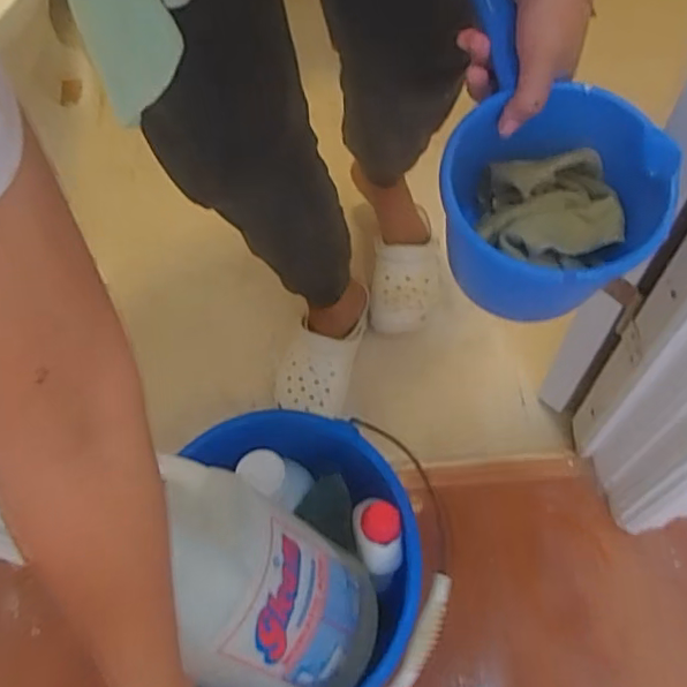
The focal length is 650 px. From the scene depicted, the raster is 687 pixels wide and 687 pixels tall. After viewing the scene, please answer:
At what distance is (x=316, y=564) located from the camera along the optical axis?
1.711 ft

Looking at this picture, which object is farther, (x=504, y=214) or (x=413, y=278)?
(x=413, y=278)

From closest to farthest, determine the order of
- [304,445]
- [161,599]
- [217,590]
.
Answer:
1. [161,599]
2. [217,590]
3. [304,445]

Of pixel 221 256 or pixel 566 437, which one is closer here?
pixel 566 437

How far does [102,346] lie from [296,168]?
38.4 centimetres

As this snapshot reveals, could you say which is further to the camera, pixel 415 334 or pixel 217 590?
pixel 415 334

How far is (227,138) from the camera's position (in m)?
0.568

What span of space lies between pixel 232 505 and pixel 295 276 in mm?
368

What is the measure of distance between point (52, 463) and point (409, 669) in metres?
0.299

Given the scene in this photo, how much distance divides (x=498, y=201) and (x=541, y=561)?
0.476m

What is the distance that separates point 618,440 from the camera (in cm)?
69.9

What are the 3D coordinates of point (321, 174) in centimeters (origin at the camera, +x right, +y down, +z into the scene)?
(-2.4, -18.0, 68.8)

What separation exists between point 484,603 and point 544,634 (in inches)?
2.77

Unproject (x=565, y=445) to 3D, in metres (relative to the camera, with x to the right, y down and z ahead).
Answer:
(0.292, 0.134, 0.852)

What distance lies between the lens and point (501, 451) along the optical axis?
2.818 feet

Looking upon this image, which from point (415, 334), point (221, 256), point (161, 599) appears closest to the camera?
point (161, 599)

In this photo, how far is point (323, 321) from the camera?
0.884 metres

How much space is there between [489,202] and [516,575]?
18.63 inches

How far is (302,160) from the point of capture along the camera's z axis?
63.6 cm

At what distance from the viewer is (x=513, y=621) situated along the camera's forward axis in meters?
0.724

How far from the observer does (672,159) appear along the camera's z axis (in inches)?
15.23

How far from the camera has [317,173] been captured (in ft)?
2.236

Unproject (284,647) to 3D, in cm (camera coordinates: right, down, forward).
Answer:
(-4.4, 22.5, 48.4)
